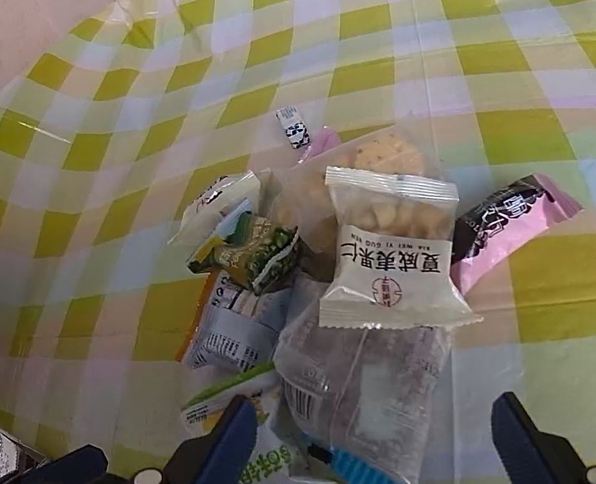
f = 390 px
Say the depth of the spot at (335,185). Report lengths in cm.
18.0
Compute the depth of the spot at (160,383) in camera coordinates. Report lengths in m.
0.214
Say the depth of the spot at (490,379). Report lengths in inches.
5.6
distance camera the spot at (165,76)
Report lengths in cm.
48.0
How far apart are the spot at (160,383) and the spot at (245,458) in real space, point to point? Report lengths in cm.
13.6
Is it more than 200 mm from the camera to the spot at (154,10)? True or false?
true
